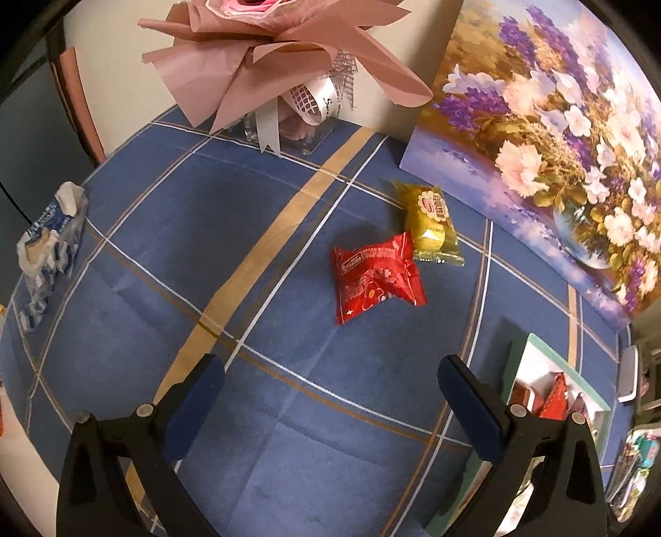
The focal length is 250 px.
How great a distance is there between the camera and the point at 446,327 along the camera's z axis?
0.767 feet

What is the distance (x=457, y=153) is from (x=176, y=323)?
38.2 cm

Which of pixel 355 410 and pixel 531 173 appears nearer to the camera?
pixel 355 410

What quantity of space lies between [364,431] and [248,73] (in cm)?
35.8

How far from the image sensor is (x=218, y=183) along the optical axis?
0.28 metres

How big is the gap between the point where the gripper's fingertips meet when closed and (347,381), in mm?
88

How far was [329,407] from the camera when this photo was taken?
192 millimetres

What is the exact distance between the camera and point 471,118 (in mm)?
228

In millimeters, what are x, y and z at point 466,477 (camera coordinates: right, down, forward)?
(124, 176, 154)

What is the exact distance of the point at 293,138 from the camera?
31.0 centimetres

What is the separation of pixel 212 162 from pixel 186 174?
3.9 centimetres

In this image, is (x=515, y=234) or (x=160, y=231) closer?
(x=160, y=231)

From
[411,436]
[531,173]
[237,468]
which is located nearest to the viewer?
[237,468]

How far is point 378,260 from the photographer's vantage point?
197 mm

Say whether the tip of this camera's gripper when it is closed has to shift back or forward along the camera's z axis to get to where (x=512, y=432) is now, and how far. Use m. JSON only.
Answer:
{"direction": "back", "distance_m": 0.078}

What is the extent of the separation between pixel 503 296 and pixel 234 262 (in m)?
0.31

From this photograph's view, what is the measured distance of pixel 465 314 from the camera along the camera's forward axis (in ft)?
0.80

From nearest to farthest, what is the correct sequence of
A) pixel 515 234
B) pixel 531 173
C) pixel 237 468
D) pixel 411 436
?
pixel 237 468
pixel 411 436
pixel 531 173
pixel 515 234

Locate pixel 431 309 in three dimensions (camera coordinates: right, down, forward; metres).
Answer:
(0.102, 0.026, 0.241)

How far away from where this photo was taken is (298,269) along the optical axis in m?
0.24

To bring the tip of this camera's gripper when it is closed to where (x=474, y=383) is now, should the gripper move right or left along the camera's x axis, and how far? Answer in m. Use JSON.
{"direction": "right", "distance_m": 0.055}

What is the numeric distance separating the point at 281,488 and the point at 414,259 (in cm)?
24.7

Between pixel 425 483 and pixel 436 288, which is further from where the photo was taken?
pixel 436 288

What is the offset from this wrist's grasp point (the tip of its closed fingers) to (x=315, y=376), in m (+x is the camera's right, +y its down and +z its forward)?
(-0.011, 0.043, 0.071)

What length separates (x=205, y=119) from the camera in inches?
8.17

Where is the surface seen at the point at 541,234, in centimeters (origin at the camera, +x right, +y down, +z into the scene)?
(31.8, -7.3, 27.6)

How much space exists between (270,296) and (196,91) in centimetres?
22.2
